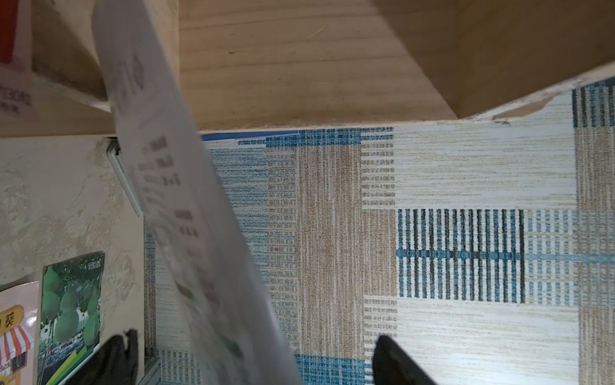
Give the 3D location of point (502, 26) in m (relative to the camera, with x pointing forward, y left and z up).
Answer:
(0.178, -0.101, 0.083)

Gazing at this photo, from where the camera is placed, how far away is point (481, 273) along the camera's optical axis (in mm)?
630

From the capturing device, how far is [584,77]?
138 millimetres

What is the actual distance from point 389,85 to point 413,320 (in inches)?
20.81

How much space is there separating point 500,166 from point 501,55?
0.506 meters

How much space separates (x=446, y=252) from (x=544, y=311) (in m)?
0.183

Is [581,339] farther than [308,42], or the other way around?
[581,339]

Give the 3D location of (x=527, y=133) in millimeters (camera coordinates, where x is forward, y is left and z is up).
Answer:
(622, -385, 102)

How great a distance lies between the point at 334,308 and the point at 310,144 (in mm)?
310

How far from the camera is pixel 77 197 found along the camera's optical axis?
369 millimetres

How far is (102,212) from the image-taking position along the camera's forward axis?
42.3 centimetres

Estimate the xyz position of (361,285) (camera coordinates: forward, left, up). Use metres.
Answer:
(0.629, -0.098, -0.170)

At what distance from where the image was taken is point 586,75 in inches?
5.36

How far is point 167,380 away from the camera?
627 millimetres

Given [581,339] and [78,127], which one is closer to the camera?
[78,127]

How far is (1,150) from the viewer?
258 millimetres

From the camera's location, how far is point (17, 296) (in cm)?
27.6

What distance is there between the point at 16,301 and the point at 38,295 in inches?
1.41

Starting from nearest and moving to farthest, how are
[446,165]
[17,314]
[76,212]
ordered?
[17,314], [76,212], [446,165]

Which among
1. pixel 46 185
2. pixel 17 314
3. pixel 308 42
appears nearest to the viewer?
pixel 308 42

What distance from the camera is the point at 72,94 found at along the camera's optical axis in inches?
4.25

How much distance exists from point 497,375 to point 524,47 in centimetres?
65.0

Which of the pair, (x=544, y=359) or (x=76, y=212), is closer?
(x=76, y=212)
